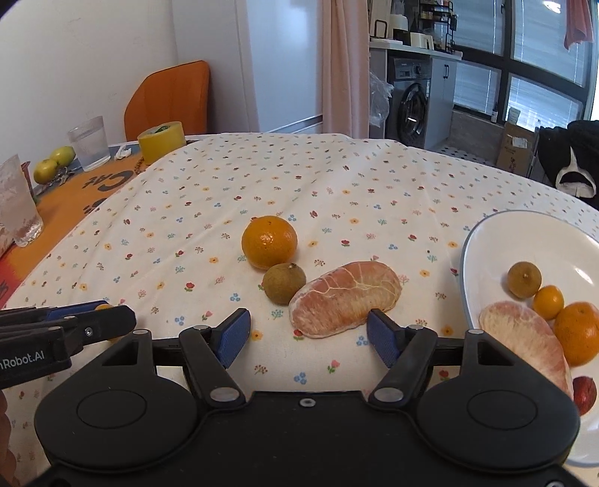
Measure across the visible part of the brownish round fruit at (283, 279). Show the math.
Actual size ~ 2.7 cm
Edges: (268, 298), (296, 265)
Size in pixels = sqrt((296 - 268)**2 + (298 - 265)**2) = 43 px
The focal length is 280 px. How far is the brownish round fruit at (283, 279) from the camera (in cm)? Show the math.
Depth = focal length * actual size / size in pixels = 280 * 2.7 / 43 = 17.6 cm
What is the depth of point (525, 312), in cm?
12.4
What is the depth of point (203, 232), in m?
0.237
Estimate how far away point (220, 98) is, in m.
0.872
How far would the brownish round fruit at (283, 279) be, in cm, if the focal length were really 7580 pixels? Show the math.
Depth = focal length * actual size / size in pixels = 7580 * 2.7 / 43 = 476.0 cm
